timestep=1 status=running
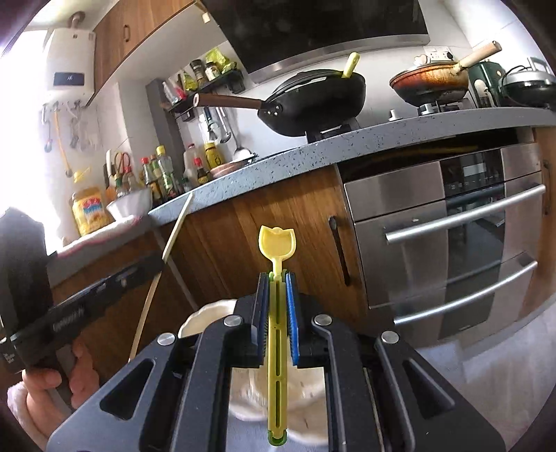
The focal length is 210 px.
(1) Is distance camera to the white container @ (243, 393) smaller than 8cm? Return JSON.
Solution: {"estimate": false}
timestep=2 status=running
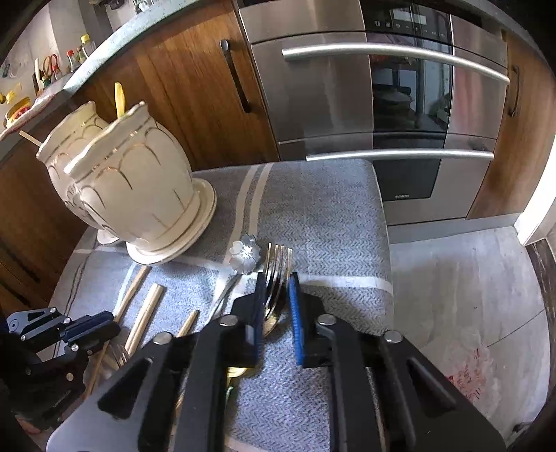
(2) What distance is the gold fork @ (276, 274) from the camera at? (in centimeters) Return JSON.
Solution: {"estimate_cm": 12.6}
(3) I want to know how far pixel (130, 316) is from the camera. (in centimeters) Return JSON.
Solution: {"estimate_cm": 14.4}
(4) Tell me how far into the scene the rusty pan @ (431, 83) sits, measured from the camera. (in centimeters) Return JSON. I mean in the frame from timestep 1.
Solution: {"estimate_cm": 38.6}
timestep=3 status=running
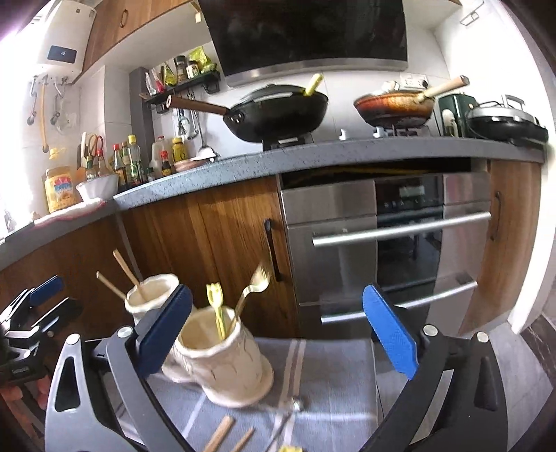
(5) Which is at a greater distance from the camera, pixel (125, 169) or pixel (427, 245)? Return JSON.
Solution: {"estimate": "pixel (125, 169)"}
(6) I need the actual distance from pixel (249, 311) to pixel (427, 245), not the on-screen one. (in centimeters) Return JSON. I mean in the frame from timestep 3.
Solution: {"estimate_cm": 49.8}
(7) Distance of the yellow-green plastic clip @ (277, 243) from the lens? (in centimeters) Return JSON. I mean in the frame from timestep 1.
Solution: {"estimate_cm": 14.3}
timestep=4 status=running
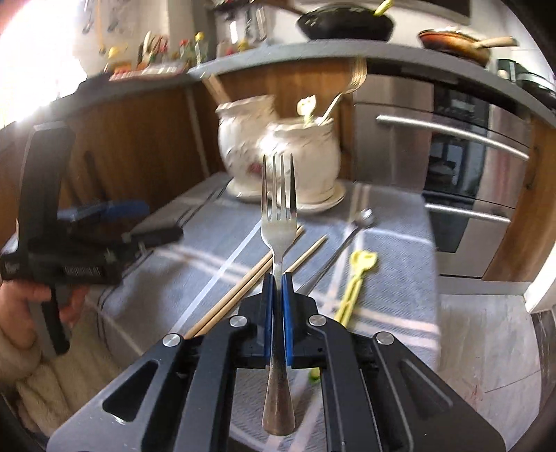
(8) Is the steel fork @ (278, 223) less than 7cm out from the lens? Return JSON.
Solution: {"estimate": false}
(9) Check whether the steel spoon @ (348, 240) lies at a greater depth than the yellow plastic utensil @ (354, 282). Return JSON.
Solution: {"estimate": true}
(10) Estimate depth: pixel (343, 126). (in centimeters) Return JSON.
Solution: {"estimate_cm": 46.5}
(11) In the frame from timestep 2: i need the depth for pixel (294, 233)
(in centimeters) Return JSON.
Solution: {"estimate_cm": 15.8}
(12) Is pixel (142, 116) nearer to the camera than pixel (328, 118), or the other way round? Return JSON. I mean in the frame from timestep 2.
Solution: {"estimate": "pixel (142, 116)"}
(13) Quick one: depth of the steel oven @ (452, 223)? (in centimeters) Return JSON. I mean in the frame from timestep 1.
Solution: {"estimate_cm": 28.7}
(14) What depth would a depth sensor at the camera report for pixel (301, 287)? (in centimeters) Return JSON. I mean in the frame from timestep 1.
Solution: {"estimate_cm": 46.3}
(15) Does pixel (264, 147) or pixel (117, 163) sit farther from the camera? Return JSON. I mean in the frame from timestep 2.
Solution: {"estimate": "pixel (264, 147)"}
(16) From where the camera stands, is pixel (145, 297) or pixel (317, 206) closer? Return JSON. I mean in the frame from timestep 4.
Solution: {"estimate": "pixel (145, 297)"}
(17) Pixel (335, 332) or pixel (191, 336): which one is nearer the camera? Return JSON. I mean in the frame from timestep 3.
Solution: {"estimate": "pixel (191, 336)"}
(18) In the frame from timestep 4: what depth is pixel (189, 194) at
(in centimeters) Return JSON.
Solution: {"estimate_cm": 39.4}
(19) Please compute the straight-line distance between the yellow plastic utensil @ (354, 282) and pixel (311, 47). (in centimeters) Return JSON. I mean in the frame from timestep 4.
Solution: {"estimate_cm": 49.1}
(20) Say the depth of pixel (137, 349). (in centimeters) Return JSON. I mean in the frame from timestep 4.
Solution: {"estimate_cm": 13.6}
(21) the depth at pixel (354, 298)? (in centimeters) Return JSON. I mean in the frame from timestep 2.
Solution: {"estimate_cm": 11.7}
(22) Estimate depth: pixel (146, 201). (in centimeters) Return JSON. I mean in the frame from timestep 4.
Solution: {"estimate_cm": 47.7}
